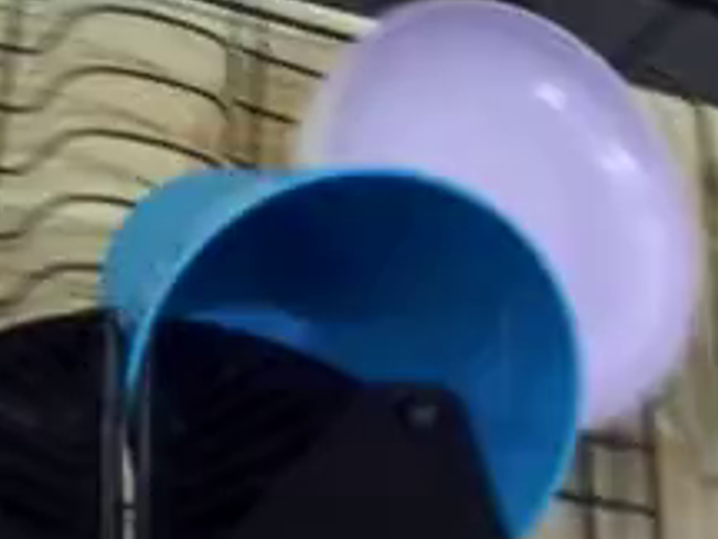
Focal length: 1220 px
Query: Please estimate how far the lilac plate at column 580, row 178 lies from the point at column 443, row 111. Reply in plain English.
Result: The distance of the lilac plate at column 580, row 178 from the point at column 443, row 111 is about 6.7 centimeters.
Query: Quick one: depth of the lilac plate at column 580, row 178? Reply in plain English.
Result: The lilac plate at column 580, row 178 appears at a camera distance of 55.1 centimeters.
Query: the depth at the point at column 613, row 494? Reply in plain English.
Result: The estimated depth of the point at column 613, row 494 from the camera is 56.7 centimeters.
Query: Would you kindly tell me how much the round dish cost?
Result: Sorry, the photo can't tell me that.
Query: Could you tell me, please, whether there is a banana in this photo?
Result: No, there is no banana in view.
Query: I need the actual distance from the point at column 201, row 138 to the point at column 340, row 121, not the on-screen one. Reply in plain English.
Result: Measured point to point, the point at column 201, row 138 and the point at column 340, row 121 are 7.6 centimeters apart.
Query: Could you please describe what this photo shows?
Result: A blue cup is held by dark gripper fingers in the lower part of the photo, with its open end in view. Behind it is a round, pale purple dish, and dark wire rack bars run across a pale, wood-like surface.
